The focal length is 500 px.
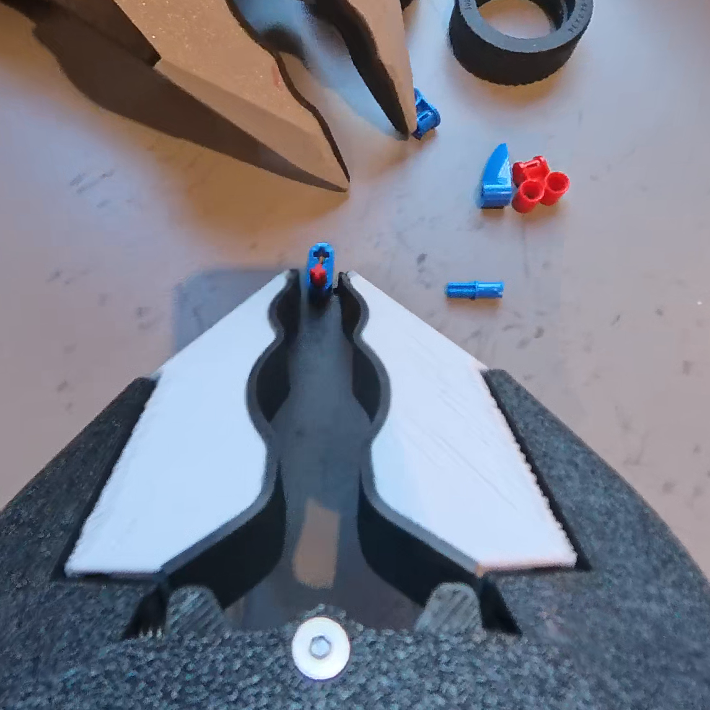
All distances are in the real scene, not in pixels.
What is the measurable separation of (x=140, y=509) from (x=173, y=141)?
135 mm

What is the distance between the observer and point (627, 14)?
0.17 m

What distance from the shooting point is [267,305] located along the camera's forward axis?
0.12 metres

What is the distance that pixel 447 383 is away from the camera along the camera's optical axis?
0.10 metres

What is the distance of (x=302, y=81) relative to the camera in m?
0.17

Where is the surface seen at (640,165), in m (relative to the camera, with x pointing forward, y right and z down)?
(0.162, 0.089, -0.061)

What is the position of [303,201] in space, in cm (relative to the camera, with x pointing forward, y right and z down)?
(15.8, -1.8, -5.0)

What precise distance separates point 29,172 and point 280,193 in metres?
0.09

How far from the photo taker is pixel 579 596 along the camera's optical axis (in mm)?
64

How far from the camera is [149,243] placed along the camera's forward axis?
6.10 inches

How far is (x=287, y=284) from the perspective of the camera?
12.5 centimetres

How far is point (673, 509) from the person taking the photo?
5.69 inches

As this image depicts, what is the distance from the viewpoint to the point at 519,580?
0.216ft

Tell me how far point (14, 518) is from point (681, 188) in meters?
0.19

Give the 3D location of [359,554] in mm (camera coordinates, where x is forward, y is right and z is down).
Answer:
(141, 0, 54)
